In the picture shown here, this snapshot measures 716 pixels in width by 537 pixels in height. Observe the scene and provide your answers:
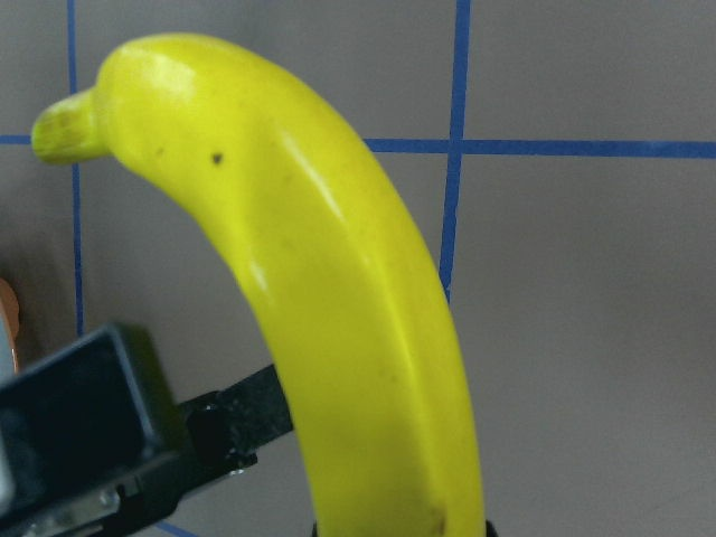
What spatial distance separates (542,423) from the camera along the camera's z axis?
0.371 meters

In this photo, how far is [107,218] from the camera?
0.528 m

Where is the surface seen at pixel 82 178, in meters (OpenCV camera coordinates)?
(-0.287, -0.092, 0.536)

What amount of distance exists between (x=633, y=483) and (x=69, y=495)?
378mm

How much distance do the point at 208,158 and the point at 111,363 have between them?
0.038 metres

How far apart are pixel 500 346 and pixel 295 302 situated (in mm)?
316

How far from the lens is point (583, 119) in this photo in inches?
13.27

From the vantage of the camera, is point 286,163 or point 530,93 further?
point 530,93

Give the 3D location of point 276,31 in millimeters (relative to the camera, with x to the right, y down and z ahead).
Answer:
(-67, -192, 422)

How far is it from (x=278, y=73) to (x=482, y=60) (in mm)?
299

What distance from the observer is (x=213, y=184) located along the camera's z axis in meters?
0.090

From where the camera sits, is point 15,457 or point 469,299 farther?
point 469,299

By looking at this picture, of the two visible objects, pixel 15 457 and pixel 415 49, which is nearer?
pixel 15 457

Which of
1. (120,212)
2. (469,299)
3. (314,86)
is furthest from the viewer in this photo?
(120,212)

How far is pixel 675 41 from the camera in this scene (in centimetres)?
31.1

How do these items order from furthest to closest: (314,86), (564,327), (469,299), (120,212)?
1. (120,212)
2. (314,86)
3. (469,299)
4. (564,327)

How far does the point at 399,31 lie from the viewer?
0.380 meters

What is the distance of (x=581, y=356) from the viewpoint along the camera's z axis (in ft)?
1.165

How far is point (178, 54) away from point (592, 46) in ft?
1.027

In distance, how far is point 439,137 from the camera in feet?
1.238

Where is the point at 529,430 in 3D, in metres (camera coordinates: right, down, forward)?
(0.125, 0.119, 0.376)

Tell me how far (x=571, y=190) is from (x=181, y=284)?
354mm

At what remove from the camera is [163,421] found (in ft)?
0.234
